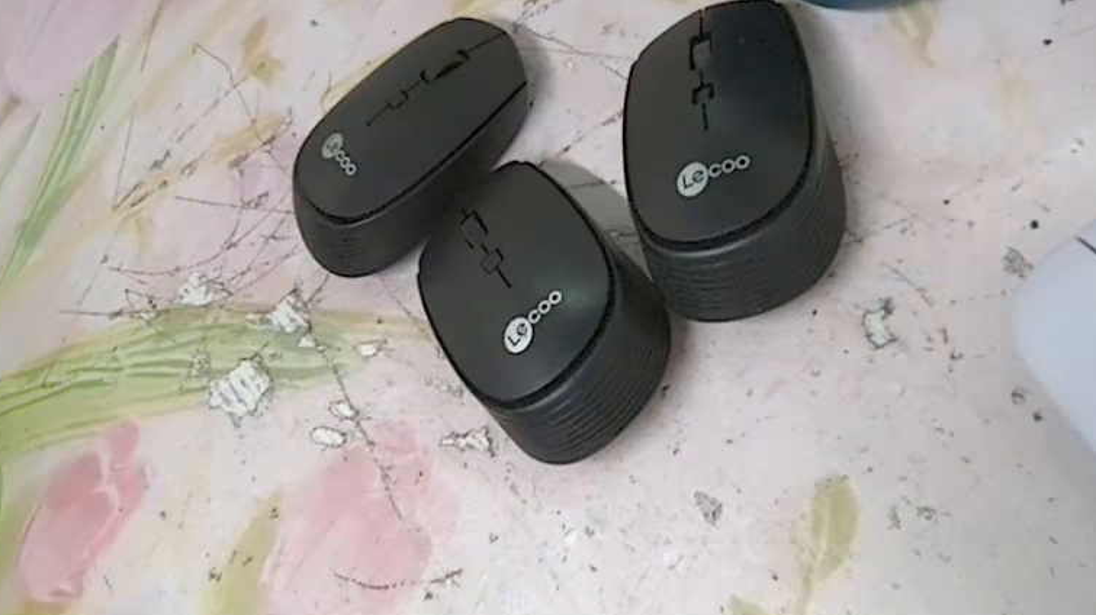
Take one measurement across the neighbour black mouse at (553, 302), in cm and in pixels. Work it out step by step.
True size: about 5.5 cm
Edge pixels: (463, 381), (615, 249)
Size in the image = sqrt((615 - 463)^2 + (381 - 249)^2) = 201 px
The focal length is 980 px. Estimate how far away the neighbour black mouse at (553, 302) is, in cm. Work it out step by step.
Depth = focal length * true size / size in the image = 980 * 5.5 / 201 = 26.8 cm
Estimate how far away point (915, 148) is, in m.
0.27
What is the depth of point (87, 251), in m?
0.42
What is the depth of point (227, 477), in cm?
34.1
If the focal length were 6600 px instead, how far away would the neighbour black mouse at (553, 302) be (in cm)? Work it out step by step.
Depth = focal length * true size / size in the image = 6600 * 5.5 / 201 = 180.6 cm
